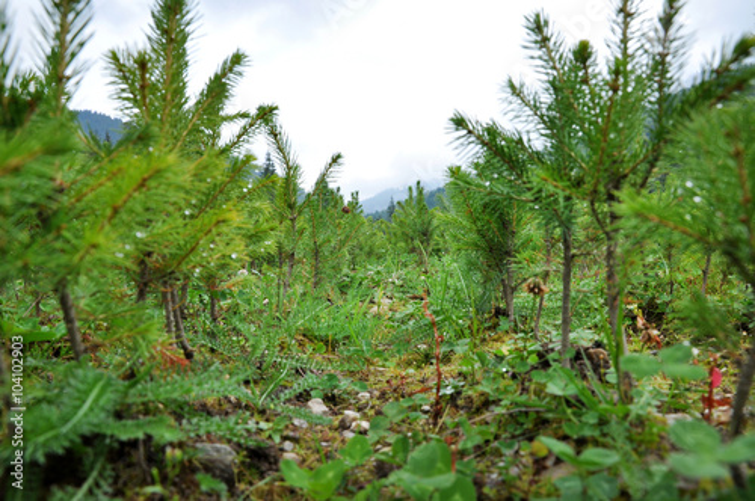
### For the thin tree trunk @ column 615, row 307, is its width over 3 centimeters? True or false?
False.

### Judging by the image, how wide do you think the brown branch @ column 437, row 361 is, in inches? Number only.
0.2

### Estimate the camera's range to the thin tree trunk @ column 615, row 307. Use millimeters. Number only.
479

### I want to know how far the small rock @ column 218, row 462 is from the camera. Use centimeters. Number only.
42.5

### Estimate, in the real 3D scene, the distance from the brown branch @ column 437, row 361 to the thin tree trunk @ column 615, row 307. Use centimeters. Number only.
21.1

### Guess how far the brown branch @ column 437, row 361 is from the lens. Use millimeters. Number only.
554

